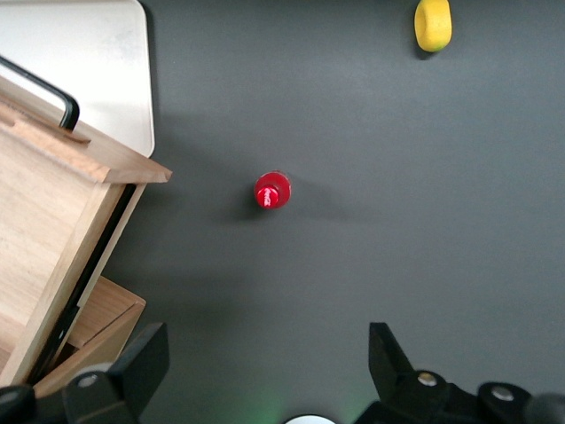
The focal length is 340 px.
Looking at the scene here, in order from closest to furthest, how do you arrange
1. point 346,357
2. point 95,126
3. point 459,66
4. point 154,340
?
1. point 154,340
2. point 459,66
3. point 95,126
4. point 346,357

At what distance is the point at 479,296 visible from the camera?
61.9 centimetres

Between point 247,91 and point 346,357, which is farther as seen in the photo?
point 346,357

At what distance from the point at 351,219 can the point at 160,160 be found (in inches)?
13.96

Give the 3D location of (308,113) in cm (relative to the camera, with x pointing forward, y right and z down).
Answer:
(58.3, 4.4, -16.9)

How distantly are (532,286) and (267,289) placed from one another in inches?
19.09

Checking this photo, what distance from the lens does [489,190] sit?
590mm

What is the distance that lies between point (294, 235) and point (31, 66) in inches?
21.34

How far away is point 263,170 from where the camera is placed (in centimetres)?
60.1

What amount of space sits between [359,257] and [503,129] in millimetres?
329

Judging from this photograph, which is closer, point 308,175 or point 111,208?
point 111,208

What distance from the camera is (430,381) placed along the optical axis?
9.3cm

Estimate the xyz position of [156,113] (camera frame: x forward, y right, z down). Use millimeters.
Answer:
(594, -219, -172)

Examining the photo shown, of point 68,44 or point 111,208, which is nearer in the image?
point 111,208

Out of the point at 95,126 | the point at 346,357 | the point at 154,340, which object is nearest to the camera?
the point at 154,340

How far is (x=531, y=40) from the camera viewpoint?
551mm

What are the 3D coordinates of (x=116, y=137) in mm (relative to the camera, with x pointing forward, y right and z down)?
(602, -292, -132)

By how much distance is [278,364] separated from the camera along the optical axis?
65.3 cm

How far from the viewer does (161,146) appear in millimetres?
602

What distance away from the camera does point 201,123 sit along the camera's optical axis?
0.594 meters

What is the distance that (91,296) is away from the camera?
57.9 centimetres

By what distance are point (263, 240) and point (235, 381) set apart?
288mm

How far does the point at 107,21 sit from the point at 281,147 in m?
0.361
